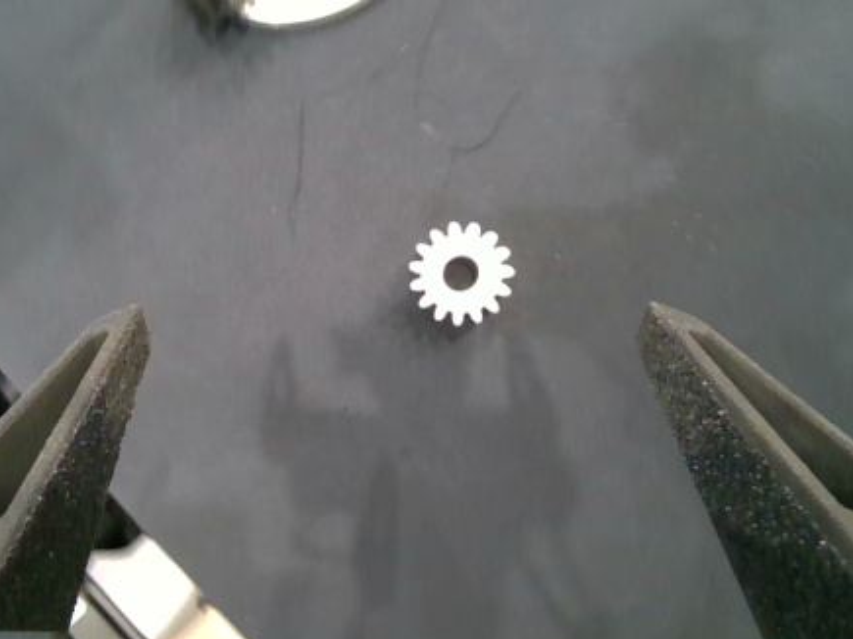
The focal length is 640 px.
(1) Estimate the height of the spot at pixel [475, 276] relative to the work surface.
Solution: Its height is 1.7 cm.
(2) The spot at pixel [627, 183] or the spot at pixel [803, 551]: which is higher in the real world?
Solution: The spot at pixel [803, 551] is higher.
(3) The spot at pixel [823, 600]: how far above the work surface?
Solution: It's 21.0 cm up.
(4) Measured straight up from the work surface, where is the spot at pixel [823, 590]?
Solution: It's 21.0 cm up.
